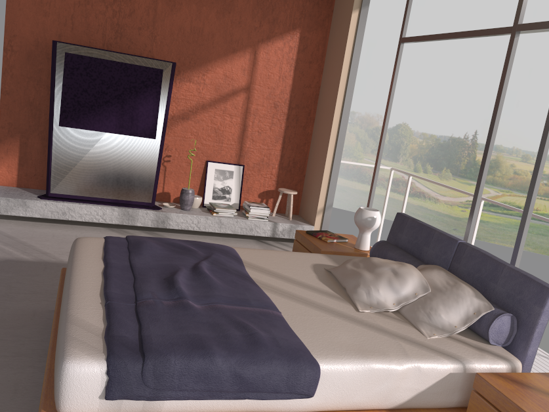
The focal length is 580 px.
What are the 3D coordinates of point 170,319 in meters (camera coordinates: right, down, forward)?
(-0.48, 0.52, 2.66)

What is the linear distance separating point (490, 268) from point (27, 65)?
5093mm

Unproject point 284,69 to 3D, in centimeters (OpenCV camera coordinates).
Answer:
(12, -162, 697)

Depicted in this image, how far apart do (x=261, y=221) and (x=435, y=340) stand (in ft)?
12.7

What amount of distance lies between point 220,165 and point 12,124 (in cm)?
227

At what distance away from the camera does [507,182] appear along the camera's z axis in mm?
21739

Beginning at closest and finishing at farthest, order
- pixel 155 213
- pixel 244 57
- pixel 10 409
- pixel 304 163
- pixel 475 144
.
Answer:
1. pixel 10 409
2. pixel 155 213
3. pixel 244 57
4. pixel 304 163
5. pixel 475 144

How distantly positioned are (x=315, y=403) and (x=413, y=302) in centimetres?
102

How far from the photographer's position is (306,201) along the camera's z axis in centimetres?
720

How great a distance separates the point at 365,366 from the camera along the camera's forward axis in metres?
2.60

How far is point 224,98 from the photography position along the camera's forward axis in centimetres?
684

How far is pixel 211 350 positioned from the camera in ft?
7.81

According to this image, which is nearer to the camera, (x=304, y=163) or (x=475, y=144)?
(x=304, y=163)

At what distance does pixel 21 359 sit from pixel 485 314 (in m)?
2.58

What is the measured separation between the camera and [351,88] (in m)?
6.61

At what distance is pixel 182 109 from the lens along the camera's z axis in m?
6.73

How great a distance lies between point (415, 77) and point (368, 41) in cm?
238

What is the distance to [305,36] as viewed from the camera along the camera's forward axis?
6.96 m

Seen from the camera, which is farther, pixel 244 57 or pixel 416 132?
pixel 416 132

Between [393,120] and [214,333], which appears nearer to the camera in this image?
[214,333]

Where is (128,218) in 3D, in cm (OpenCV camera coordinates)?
(-155, 13, 624)

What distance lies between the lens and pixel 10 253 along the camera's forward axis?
505 cm

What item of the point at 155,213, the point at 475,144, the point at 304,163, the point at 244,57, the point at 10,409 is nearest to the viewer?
the point at 10,409
